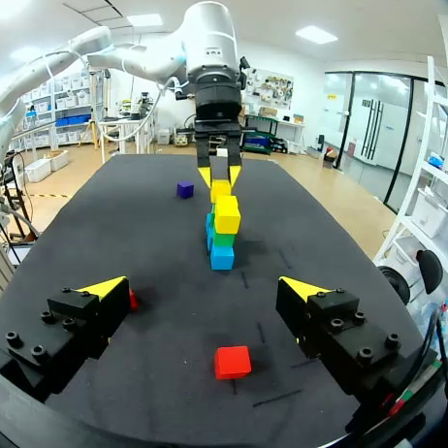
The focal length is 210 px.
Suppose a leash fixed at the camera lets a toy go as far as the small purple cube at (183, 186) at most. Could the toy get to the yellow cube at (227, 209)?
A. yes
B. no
A
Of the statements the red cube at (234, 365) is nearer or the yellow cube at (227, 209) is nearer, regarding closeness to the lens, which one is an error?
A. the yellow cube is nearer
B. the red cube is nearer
A
